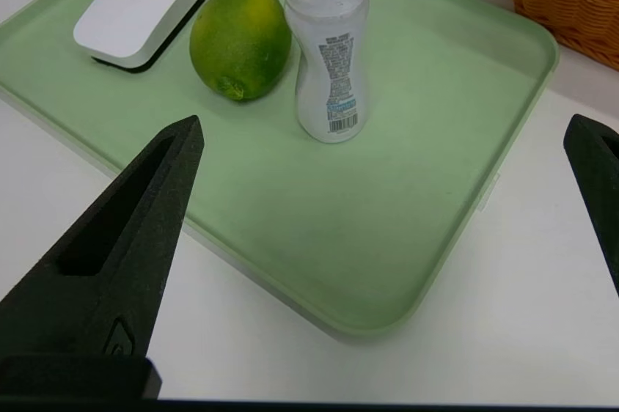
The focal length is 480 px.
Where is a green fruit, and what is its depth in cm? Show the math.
Pixel: (240, 35)
Edges: (196, 17), (286, 62)
Size in pixels = √((286 − 196)² + (62 − 17)²) = 101 px
Actual size ≈ 6.3 cm
Depth = focal length × actual size ÷ size in pixels = 480 × 6.3 ÷ 101 = 29.9 cm
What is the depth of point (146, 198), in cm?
8.9
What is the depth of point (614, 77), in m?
0.346
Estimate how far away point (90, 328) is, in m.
0.065
